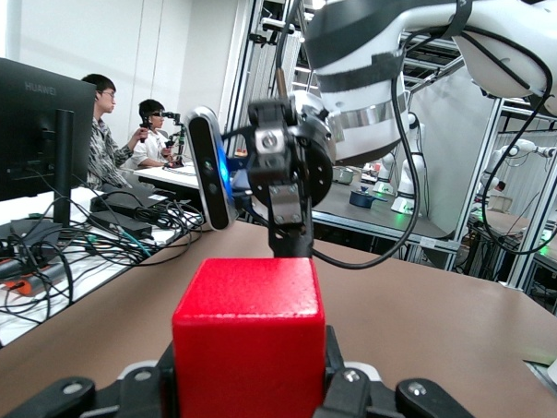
Prompt: Distance from the spot at pixel (295,316) to the spot at pixel (369,413)?
Options: 2.3cm | 3.3cm
Response: 3.3cm

Prompt: Is the gap between the camera and the spot at pixel (12,352) smaller than 25cm?
Options: No | Yes
Response: No

Prompt: Distance to the spot at pixel (427,0) exceeds distance to the spot at pixel (295,316) by how much?
Options: 28.5cm | 14.7cm
Response: 28.5cm

